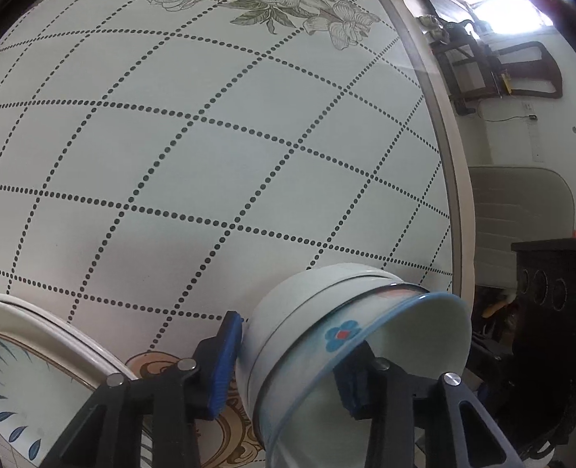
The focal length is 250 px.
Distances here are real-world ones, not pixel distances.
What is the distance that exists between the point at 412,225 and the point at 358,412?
0.542 feet

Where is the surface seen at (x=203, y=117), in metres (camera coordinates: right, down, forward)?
(-0.046, -0.065, 0.120)

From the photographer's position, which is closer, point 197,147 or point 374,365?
point 374,365

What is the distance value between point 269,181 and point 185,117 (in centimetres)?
6.1

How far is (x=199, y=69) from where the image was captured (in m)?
0.114

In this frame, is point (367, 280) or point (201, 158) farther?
point (201, 158)

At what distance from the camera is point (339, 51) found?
14.5 cm

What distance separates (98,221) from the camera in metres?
0.105

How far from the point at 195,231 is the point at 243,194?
0.110 feet

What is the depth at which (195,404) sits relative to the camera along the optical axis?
58 mm

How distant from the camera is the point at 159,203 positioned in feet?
0.386

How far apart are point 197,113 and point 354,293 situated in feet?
0.392

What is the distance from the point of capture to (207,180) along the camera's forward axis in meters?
0.126

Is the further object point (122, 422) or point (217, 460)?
point (217, 460)

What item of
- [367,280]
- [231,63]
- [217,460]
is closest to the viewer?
[367,280]

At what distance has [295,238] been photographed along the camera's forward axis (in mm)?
150

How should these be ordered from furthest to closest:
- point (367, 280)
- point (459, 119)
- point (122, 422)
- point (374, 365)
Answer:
point (459, 119) → point (367, 280) → point (374, 365) → point (122, 422)

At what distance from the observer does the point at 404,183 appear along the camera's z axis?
0.180 meters

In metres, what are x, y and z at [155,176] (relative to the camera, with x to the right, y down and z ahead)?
(-0.069, -0.031, 0.115)

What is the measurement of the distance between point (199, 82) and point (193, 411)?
0.154 metres

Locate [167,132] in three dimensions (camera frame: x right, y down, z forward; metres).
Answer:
(-0.064, -0.056, 0.114)

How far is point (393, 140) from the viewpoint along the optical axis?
6.74 inches

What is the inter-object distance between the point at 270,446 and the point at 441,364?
0.327 feet
